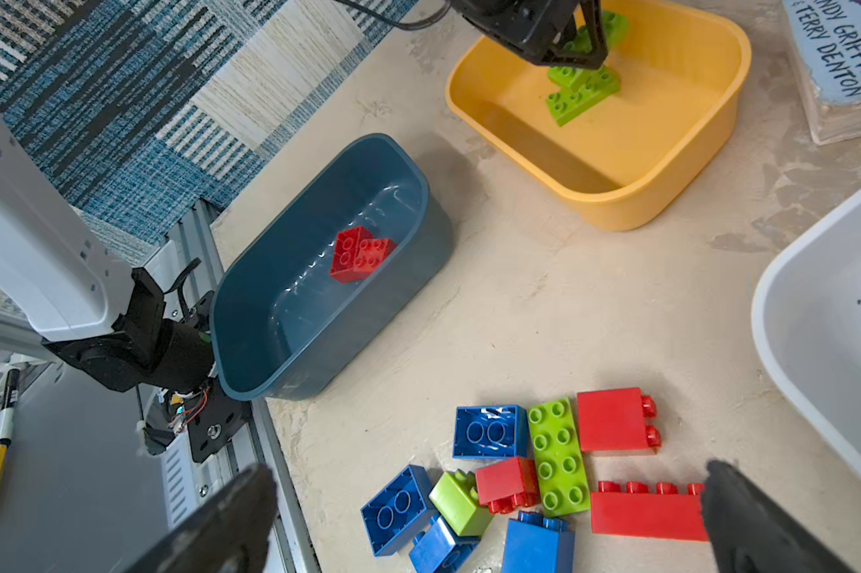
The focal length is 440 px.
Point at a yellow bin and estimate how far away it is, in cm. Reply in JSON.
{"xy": [629, 153], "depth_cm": 38.1}
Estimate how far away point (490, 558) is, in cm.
29.1
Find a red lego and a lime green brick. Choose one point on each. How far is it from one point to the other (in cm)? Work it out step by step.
Red lego: at (616, 411), depth ~ 26.8 cm
Lime green brick: at (551, 419), depth ~ 30.2 cm
Gap across the image ~ 3.9 cm
Depth gap = 30.2 - 26.8 = 3.4 cm
Total distance = sqrt(gap across the image**2 + depth gap**2) = sqrt(3.9**2 + 3.4**2) = 5.2 cm
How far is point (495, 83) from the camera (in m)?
0.47
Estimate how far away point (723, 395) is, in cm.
27.2
